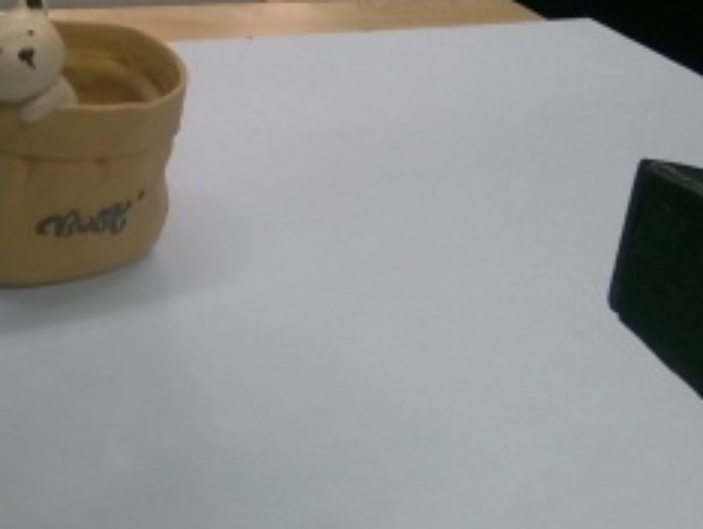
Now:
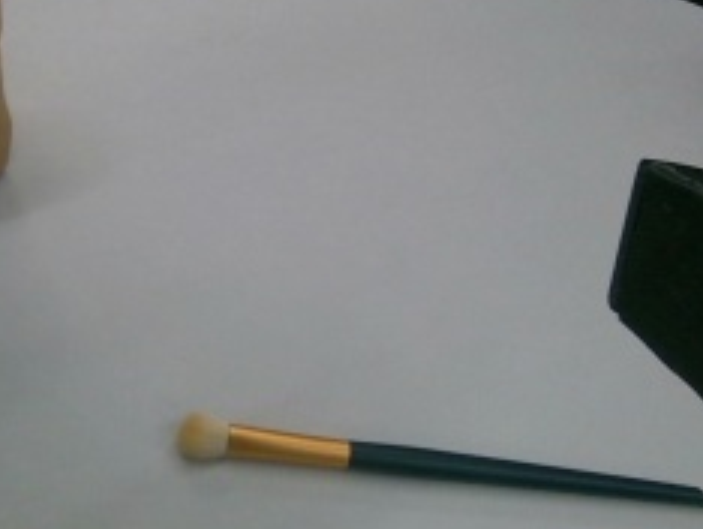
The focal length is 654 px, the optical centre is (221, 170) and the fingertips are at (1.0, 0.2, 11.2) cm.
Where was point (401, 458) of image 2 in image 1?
out of view
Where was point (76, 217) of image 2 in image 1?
[219, 309]
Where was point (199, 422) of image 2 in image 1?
out of view
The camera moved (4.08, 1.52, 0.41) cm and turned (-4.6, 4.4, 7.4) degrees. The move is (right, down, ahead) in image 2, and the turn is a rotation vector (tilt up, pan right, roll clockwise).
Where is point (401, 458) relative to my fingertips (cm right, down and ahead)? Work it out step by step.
Same point in image 1: out of view, so can't triangulate
Depth by eye ≈ 18.2 cm
Right of the camera = (x - centre x) · depth / focal length = (401 - 221) · 18.2 / 654 = 5.0 cm
Down from the camera = (y - centre y) · depth / focal length = (458 - 170) · 18.2 / 654 = 8.0 cm
Offset = (right, down, depth) - fingertips = (5.0, 8.0, 18.2) - (1.0, 0.2, 11.2) = (4.0, 7.8, 7.0) cm
Between the fingers? no
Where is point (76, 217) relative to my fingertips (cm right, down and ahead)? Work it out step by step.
Same point in image 1: (219, 309)
Lens distortion: small
With the camera's turn undone = (219, 309) rotated by (4.6, -4.4, -7.4) degrees = (184, 258)
Disparity in x = 184 - 76 = 108 px
Pixels from centre = 184 - 221 = -37 px
Depth = (focal length · move right - pixels from centre · move ahead) / disparity = (654 · 4.08 - (-37) · 0.41) / 108 = (2668.32 - (-15.17)) / 108 = 2683.49 / 108 = 24.8 cm
Right of the camera = (x - centre x) · depth / focal length = (76 - 221) · 24.8 / 654 = -5.5 cm
Down from the camera = (y - centre y) · depth / focal length = (217 - 170) · 24.8 / 654 = 1.8 cm
Offset = (right, down, depth) - fingertips = (-5.5, 1.8, 24.8) - (1.0, 0.2, 11.2) = (-6.5, 1.6, 13.6) cm
Between the fingers? no
